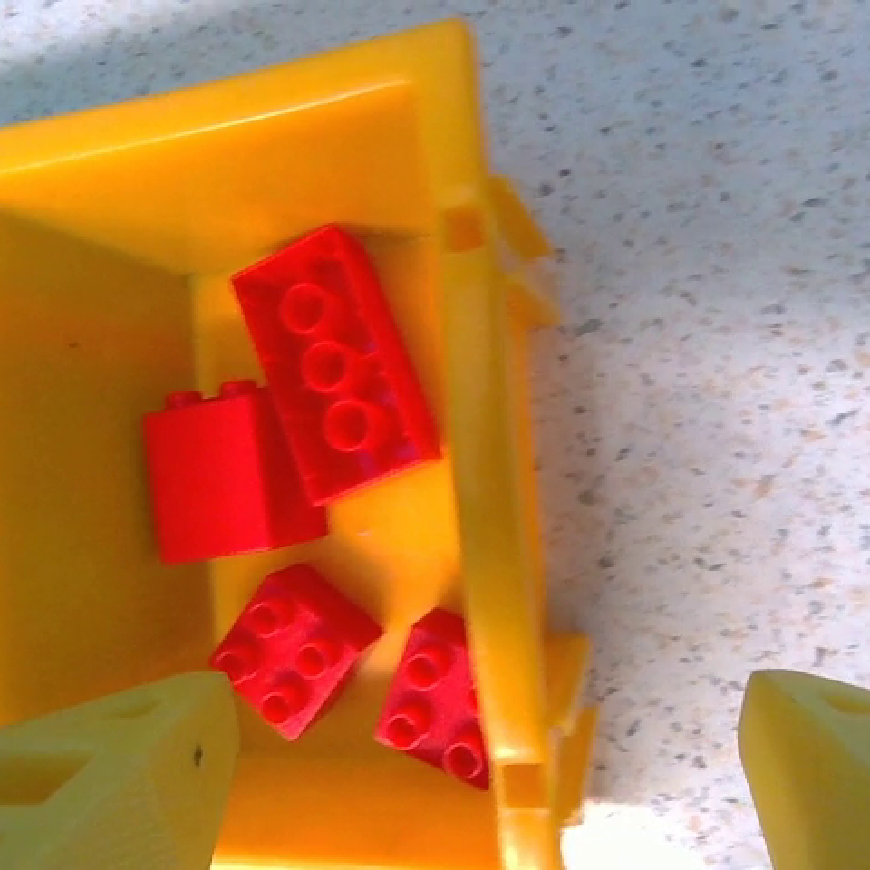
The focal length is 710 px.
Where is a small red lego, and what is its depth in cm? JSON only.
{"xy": [341, 379], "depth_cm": 17.5}
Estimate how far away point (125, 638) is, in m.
0.174
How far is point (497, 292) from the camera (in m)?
0.114
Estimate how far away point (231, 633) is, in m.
0.184
